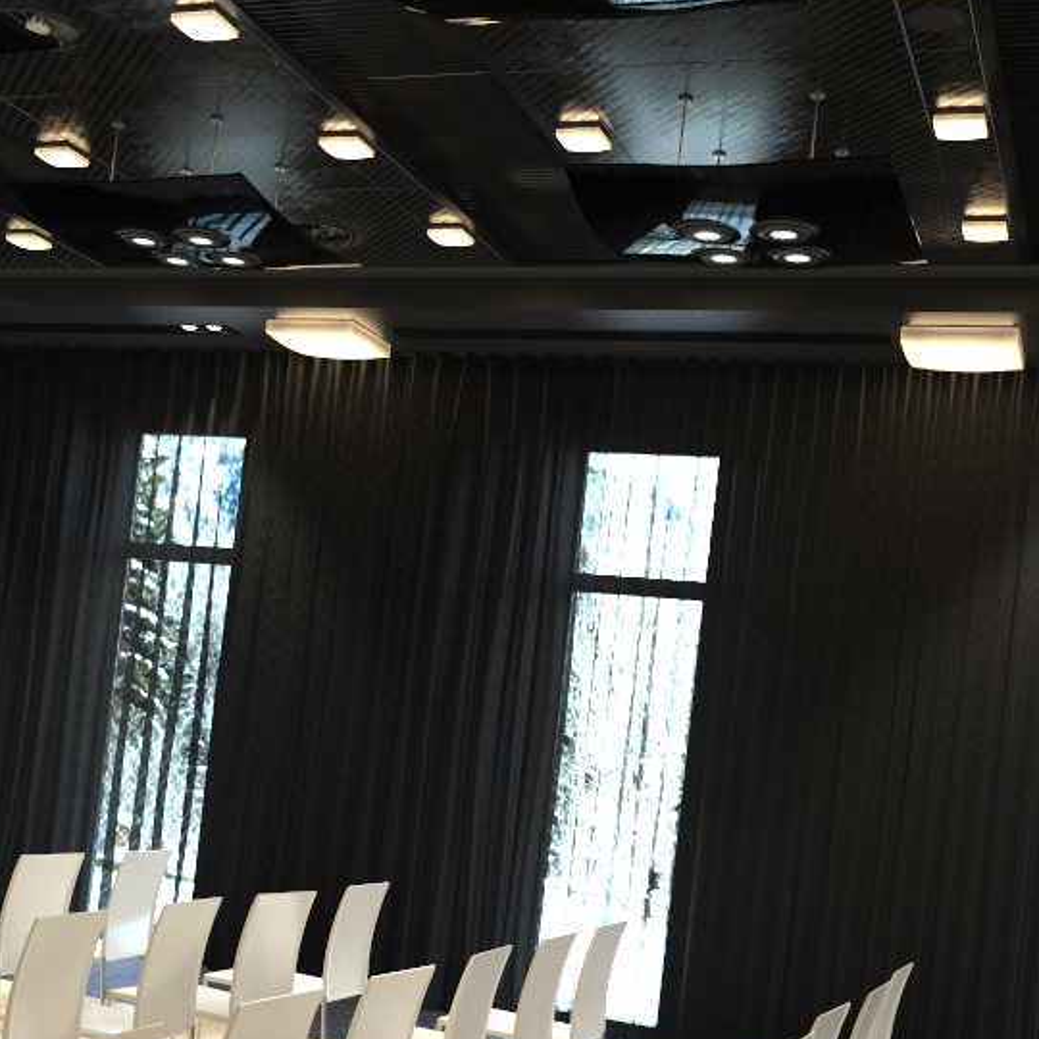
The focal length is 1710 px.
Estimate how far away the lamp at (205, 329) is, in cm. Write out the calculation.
Edge pixels: (177, 329), (237, 330)
Real size ≈ 33.2 cm
Size in the image = √((237 − 177)² + (330 − 329)²) = 60 px
Depth = focal length × real size / size in the image = 1710 × 33.2 / 60 = 946.2 cm
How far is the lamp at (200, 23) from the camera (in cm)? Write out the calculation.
Edge pixels: (174, 26), (236, 26)
Real size ≈ 20.2 cm
Size in the image = 236 − 174 = 62 px
Depth = focal length × real size / size in the image = 1710 × 20.2 / 62 = 557.1 cm
